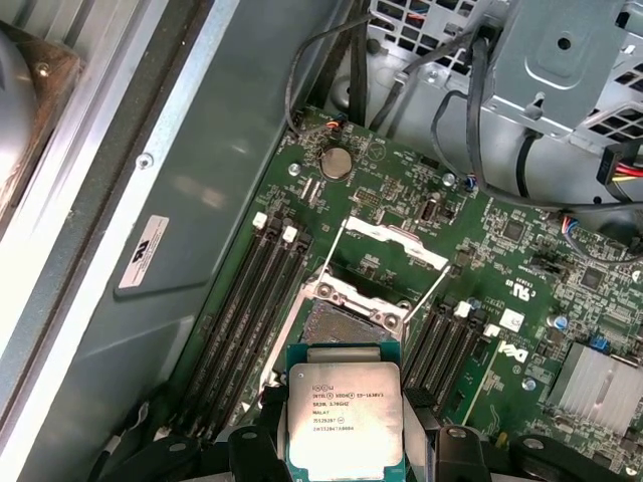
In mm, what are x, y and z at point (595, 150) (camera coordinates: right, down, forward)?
(190, -66, 272)

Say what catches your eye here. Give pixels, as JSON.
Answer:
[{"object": "cpu cover", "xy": [397, 234]}]

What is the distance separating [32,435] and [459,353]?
0.721 ft

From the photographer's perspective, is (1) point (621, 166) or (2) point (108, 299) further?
(1) point (621, 166)

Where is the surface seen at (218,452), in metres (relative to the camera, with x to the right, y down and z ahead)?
(-0.027, 0.053, 0.102)

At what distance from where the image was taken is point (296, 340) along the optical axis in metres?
0.26

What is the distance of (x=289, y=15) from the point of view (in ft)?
0.61

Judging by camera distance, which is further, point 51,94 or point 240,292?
point 51,94

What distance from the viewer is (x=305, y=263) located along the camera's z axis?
25.9 centimetres

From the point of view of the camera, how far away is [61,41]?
0.29 m

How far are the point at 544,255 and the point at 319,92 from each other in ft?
0.61

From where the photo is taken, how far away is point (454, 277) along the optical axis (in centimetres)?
25.7

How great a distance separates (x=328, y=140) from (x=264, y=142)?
4.5 centimetres

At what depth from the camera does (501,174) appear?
0.27 m

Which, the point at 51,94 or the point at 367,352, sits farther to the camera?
the point at 51,94

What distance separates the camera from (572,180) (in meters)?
0.27

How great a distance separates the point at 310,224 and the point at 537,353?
16.8 centimetres

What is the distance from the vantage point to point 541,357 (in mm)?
253
